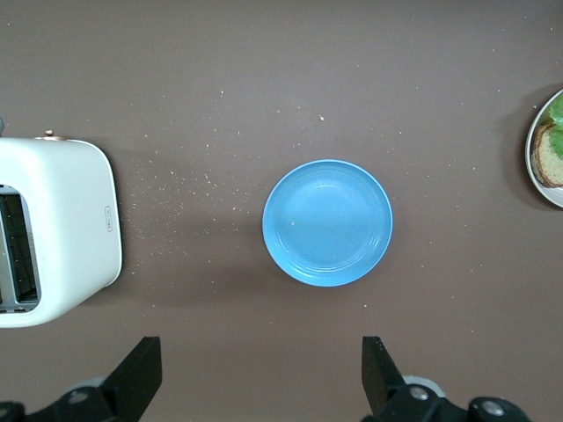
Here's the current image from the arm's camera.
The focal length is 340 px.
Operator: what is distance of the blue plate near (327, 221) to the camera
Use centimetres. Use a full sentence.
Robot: In this image, the depth of the blue plate near (327, 221) is roughly 54 cm.
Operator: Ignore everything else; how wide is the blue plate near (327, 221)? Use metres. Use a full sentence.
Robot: The blue plate near (327, 221) measures 0.20 m across.
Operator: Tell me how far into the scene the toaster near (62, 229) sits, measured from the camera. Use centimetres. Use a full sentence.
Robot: Looking through the camera, the toaster near (62, 229) is about 40 cm away.
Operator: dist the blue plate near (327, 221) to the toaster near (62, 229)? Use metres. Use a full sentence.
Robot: The distance separating the blue plate near (327, 221) and the toaster near (62, 229) is roughly 0.36 m.
